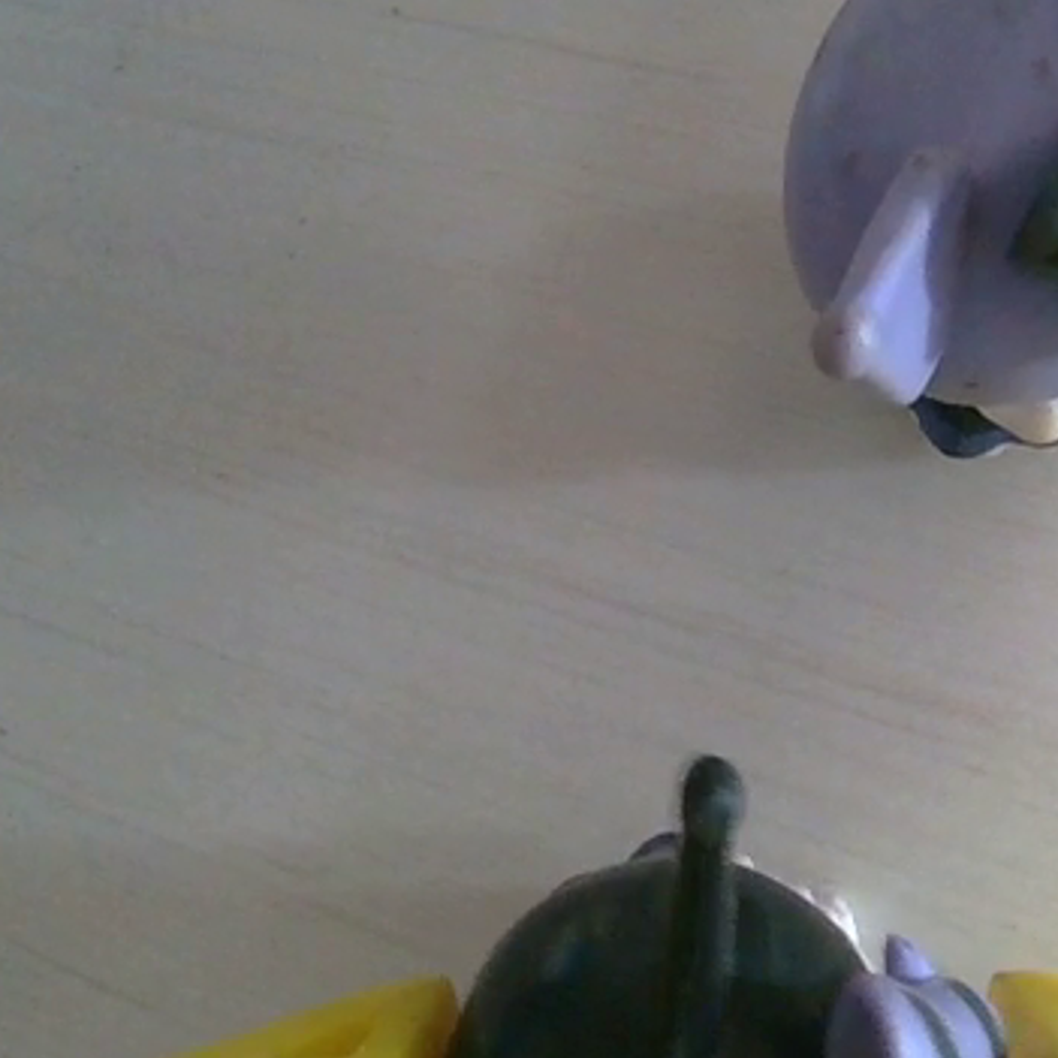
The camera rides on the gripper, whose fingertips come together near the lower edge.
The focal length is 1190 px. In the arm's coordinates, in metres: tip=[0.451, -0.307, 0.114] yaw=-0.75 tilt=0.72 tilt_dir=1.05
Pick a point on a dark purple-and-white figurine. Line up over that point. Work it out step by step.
Dark purple-and-white figurine: at (1020, 221)
Where the gripper would land: (723, 1039)
Gap right in the picture ≈ 0.025 m
Gap up in the picture ≈ 0.052 m
Picture right, in the arm's axes = (cos(yaw), sin(yaw)) = (cos(-0.75), sin(-0.75)) = (0.732, -0.682)
Picture up, in the arm's axes = (-sin(yaw), cos(yaw)) = (0.682, 0.732)
Move = gap right * picture right + gap up * picture up = 0.025 * (0.732, -0.682) + 0.052 * (0.682, 0.732) = (0.054, 0.021) m
Target = tip + move = (0.451, -0.307) + (0.054, 0.021) = (0.505, -0.286) m
Distance to move = sqrt(0.054^2 + 0.021^2) = 0.058 m
Lined up before moving (within 0.02 m)? 0.058 >= 0.02, so no
